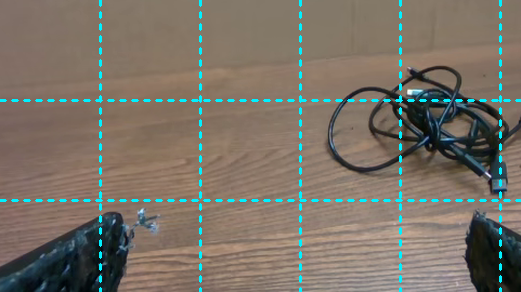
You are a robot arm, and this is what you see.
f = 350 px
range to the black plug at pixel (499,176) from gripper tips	12.0 inches
